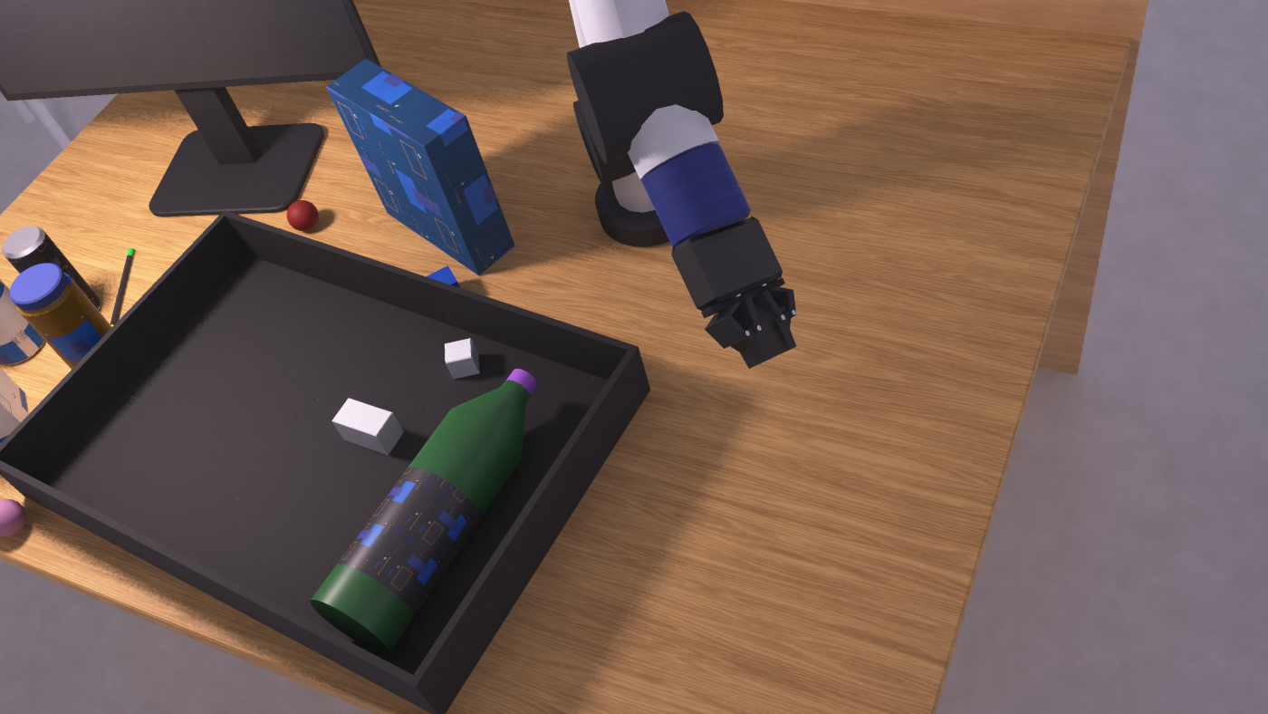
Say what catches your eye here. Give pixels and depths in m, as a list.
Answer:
- monitor (184, 63): 1.465 m
- jar (58, 311): 1.312 m

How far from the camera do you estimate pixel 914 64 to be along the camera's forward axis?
59.00 inches

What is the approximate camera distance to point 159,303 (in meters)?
1.396

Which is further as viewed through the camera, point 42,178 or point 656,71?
point 42,178

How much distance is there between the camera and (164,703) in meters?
1.919

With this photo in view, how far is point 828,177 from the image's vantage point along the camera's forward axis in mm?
1401

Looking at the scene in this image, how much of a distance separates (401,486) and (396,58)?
82.5 centimetres

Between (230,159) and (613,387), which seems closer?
(613,387)

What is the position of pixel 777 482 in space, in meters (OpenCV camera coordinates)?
(0.142, 0.124, 1.153)

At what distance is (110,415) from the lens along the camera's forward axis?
1369 mm

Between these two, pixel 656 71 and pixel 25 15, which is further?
pixel 25 15

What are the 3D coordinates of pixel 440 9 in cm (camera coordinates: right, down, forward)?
(-29.4, -52.8, 177.2)

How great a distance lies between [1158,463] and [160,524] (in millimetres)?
1477

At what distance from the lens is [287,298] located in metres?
1.437

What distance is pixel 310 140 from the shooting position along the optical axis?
1.613 m

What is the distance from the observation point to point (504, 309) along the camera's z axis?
1261 millimetres

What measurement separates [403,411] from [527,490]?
0.624 ft

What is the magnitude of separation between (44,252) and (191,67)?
0.290 m
